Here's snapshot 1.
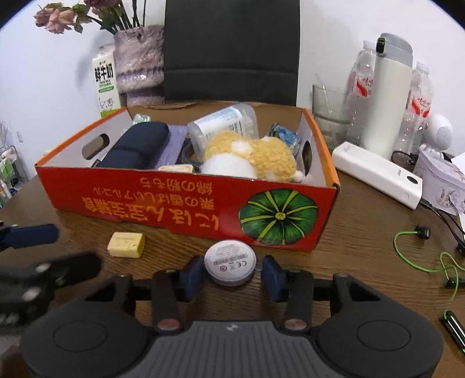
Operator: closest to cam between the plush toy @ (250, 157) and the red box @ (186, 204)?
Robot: The red box
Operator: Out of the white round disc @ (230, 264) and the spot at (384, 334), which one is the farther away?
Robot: The white round disc @ (230, 264)
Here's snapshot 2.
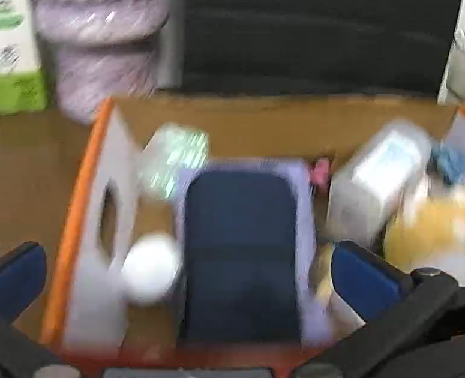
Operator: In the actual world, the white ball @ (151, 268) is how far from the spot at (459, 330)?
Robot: 217 millimetres
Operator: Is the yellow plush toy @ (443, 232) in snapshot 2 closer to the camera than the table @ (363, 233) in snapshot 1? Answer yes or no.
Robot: No
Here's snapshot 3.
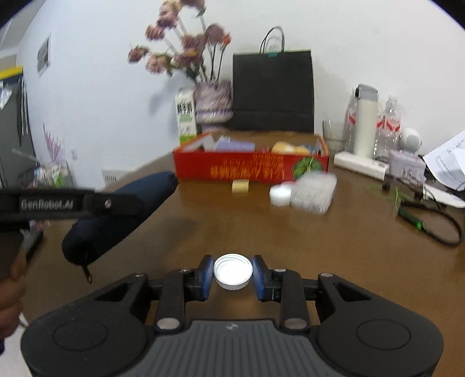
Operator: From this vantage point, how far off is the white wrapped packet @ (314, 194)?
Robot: 328 millimetres
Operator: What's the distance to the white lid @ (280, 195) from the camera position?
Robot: 362 millimetres
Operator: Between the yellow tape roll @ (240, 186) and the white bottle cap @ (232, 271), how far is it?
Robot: 307 millimetres
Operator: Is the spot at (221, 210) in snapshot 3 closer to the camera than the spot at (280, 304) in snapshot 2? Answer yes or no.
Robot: No
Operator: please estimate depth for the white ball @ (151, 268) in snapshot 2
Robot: 279 millimetres
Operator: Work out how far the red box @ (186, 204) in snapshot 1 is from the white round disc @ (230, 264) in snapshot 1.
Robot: 58 millimetres
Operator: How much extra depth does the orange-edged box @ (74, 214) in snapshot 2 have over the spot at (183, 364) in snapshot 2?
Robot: 61 millimetres
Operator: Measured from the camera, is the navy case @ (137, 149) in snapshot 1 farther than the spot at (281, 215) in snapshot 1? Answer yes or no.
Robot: Yes
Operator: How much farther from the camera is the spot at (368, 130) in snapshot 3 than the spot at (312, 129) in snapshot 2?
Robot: 95 millimetres
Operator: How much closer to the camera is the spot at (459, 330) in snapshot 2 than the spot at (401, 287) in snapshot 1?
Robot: 57 millimetres
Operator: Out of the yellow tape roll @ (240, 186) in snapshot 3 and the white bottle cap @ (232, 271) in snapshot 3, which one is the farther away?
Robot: The yellow tape roll
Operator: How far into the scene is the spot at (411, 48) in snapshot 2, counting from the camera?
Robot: 384 millimetres
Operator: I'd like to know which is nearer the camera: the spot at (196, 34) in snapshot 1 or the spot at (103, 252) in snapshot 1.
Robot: The spot at (103, 252) in snapshot 1
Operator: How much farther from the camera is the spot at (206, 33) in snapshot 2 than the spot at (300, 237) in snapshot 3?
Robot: 102 millimetres
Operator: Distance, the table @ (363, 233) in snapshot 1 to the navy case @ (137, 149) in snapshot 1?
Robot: 276 millimetres
